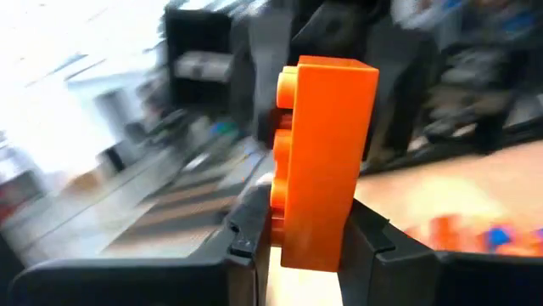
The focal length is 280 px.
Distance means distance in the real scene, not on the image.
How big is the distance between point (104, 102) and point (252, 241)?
450.2 centimetres

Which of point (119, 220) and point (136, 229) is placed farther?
point (119, 220)

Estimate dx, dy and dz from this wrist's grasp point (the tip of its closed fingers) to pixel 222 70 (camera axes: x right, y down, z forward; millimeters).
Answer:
(-41, -70, 56)

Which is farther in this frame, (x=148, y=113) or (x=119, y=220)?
(x=148, y=113)

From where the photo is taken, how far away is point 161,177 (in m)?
4.158

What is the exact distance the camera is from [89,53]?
3685 millimetres

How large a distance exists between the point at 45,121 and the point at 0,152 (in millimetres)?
558

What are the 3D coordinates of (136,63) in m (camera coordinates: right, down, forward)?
(-1.998, -1.340, 3.966)

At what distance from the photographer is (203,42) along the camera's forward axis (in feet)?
0.533

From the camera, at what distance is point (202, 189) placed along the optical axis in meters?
3.484

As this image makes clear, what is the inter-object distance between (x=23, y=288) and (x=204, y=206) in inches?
120.18

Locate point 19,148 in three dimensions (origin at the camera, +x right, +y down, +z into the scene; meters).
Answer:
(-3.084, -0.090, 3.295)

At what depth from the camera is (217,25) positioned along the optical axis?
160mm

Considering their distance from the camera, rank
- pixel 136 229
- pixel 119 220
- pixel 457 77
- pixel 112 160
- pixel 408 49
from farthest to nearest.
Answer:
pixel 112 160 → pixel 119 220 → pixel 136 229 → pixel 457 77 → pixel 408 49

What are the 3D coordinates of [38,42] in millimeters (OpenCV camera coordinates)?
(-2942, -1420, 3405)

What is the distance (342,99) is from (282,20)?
0.078m

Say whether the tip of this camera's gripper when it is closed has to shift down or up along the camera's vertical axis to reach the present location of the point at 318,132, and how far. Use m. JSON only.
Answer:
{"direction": "up", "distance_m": 0.025}

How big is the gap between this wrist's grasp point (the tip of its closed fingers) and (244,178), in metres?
3.211

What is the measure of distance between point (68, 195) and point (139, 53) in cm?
216.7

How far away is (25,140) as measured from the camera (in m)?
3.332

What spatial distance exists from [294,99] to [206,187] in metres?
3.548

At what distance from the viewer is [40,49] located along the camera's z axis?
11.199ft

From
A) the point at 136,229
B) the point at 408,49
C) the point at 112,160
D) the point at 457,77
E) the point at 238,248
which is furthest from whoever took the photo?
the point at 112,160

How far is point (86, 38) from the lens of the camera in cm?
366.0

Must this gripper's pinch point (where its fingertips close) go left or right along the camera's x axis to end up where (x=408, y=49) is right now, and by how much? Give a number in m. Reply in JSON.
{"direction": "right", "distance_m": 0.047}

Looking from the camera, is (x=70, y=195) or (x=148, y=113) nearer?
(x=70, y=195)

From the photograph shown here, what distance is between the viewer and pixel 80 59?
3.630 metres
